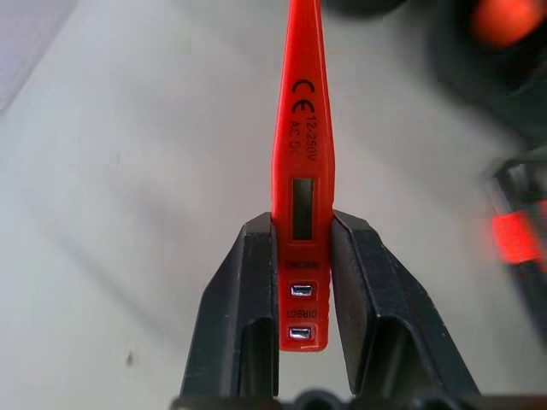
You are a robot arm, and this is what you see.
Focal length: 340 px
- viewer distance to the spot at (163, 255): 14 centimeters.
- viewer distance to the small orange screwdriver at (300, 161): 9 centimeters.
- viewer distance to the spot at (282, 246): 9 centimeters.
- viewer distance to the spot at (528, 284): 12 centimeters.
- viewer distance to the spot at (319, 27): 9 centimeters.
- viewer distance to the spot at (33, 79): 15 centimeters.
